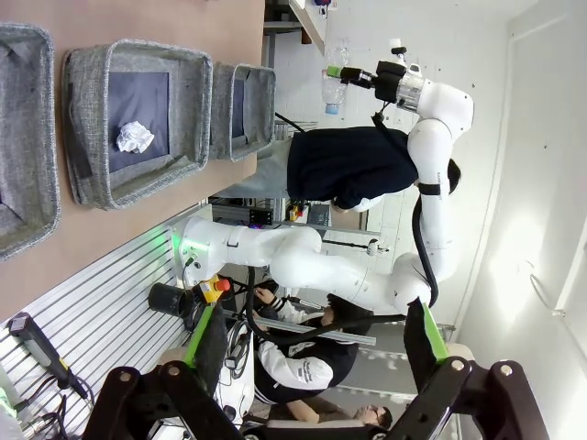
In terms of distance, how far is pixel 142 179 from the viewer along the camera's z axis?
511mm

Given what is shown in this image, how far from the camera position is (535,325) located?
2045mm

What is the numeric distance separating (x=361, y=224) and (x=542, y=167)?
1.692m

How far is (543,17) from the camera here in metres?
1.947

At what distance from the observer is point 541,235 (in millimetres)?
2183

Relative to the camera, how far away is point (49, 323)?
489 millimetres

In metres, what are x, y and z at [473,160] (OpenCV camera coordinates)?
(1.942, -0.707, 3.278)

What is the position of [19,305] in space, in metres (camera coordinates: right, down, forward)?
(-0.352, 0.102, 0.306)

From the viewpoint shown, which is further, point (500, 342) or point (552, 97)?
point (500, 342)

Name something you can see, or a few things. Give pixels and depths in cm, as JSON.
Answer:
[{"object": "baskets", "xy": [88, 138], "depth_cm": 33.7}]

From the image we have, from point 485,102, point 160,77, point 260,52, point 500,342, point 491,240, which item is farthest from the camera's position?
point 491,240

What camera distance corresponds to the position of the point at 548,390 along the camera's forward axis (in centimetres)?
161.6

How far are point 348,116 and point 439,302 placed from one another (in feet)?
8.479

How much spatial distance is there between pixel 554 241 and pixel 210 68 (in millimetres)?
2564

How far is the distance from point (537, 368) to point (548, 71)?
2.421 metres

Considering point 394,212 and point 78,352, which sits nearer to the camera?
point 78,352

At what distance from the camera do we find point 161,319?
888 mm

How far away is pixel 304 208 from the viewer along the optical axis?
2.313 metres
